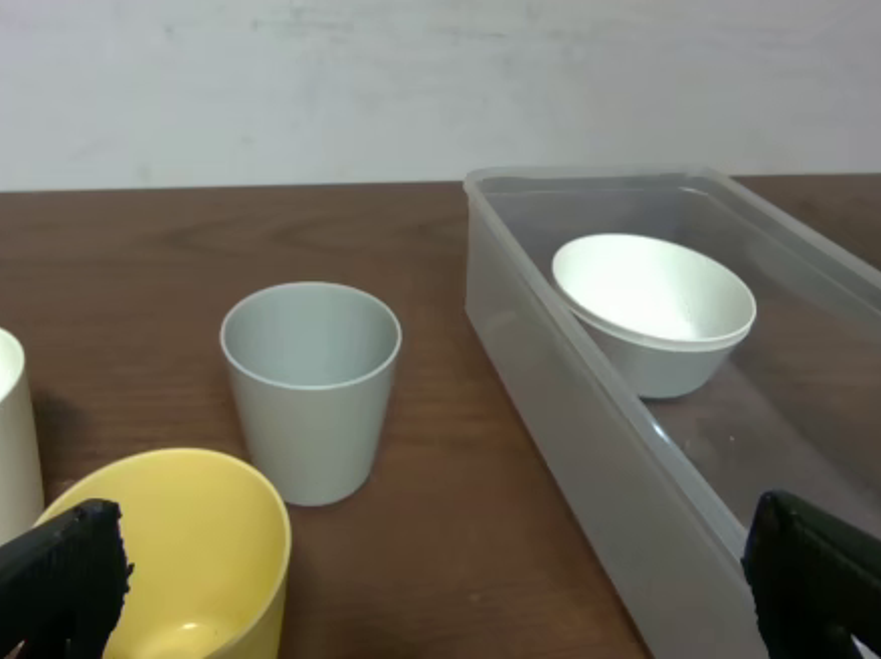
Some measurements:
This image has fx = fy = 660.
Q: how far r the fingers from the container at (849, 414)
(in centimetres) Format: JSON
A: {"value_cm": 34.1}
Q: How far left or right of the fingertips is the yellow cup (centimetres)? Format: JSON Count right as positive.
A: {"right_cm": -7.6}
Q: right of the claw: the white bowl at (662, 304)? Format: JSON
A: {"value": true}
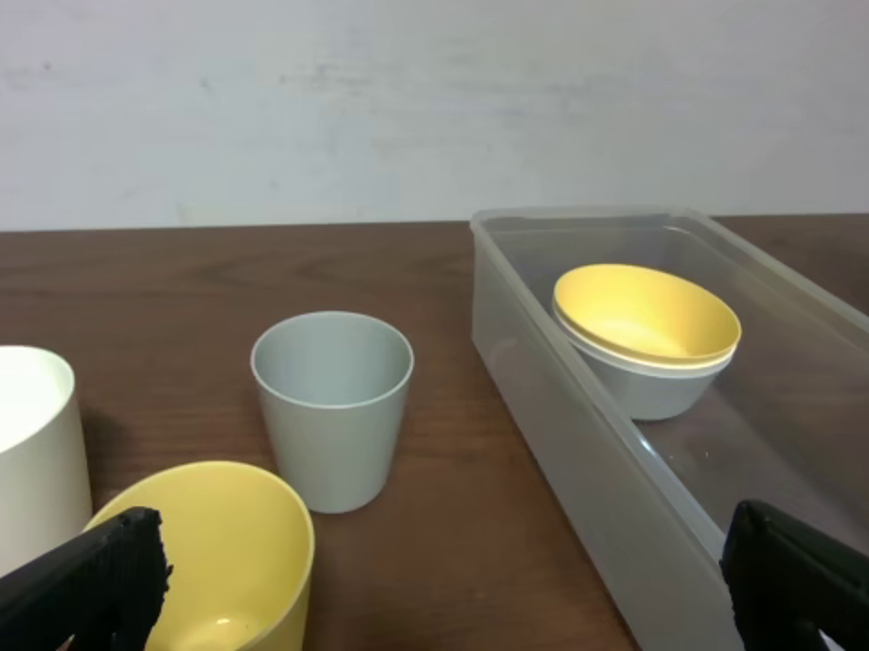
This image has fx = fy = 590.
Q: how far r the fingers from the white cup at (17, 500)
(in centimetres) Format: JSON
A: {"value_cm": 21.7}
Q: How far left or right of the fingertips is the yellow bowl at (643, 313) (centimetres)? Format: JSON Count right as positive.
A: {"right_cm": 15.0}
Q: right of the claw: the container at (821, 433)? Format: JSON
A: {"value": true}
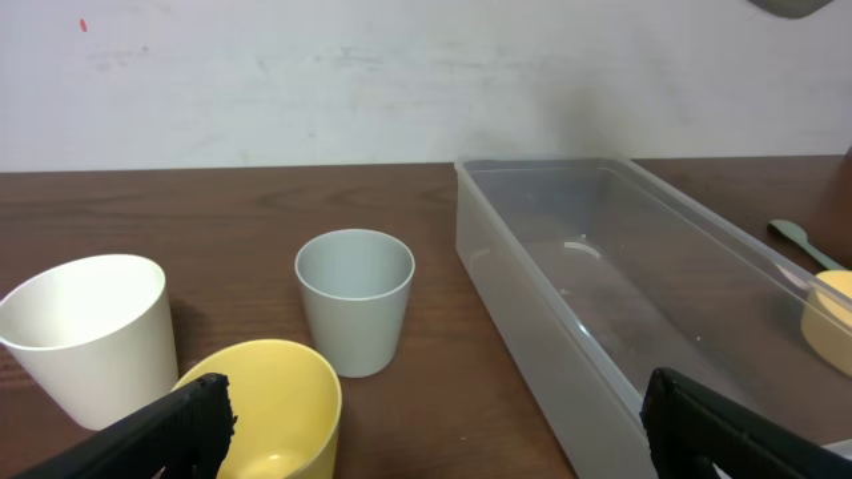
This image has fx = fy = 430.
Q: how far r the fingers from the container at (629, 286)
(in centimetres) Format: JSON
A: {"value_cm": 37.8}
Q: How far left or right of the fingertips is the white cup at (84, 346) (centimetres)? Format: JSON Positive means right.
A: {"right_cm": -17.0}
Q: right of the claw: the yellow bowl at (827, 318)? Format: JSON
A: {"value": true}
